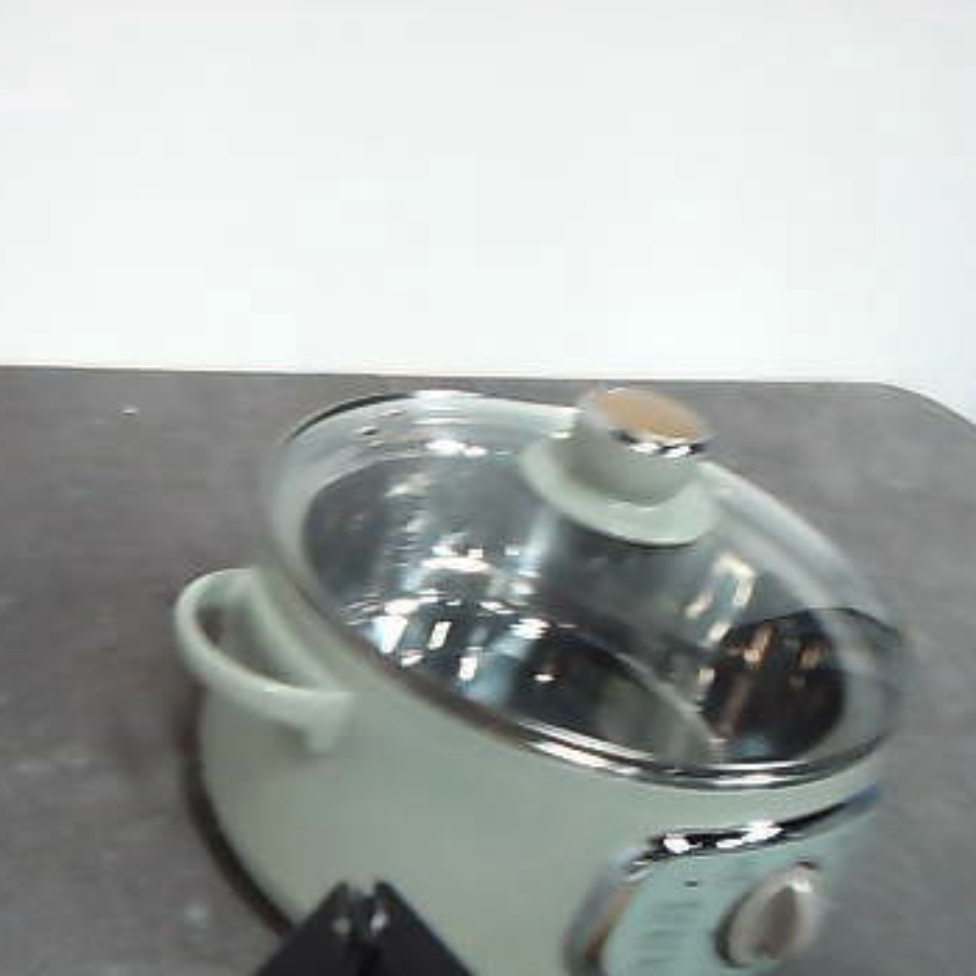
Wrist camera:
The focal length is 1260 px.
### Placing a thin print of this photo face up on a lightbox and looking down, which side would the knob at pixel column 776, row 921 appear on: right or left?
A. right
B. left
A

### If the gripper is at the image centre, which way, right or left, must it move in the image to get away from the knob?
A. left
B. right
A

